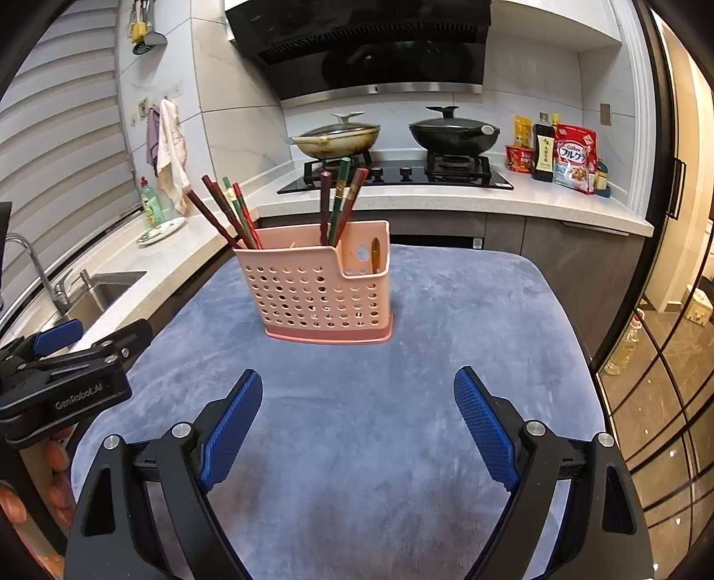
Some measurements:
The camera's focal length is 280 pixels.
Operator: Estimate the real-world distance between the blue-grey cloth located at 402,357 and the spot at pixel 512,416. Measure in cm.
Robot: approx 27.1 centimeters
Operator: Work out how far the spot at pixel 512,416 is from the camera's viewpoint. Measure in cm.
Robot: 7.4 centimeters.
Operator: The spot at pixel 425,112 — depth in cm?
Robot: Estimated at 98.4 centimeters.
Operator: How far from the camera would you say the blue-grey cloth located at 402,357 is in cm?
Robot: The blue-grey cloth located at 402,357 sits about 34.2 centimeters away.
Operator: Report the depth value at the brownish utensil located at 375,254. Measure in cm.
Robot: Estimated at 34.6 centimeters.
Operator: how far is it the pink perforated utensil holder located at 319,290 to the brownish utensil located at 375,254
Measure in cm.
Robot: Around 8.4 centimeters.
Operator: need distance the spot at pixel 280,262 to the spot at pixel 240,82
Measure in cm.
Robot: Roughly 98.1 centimeters in a straight line.
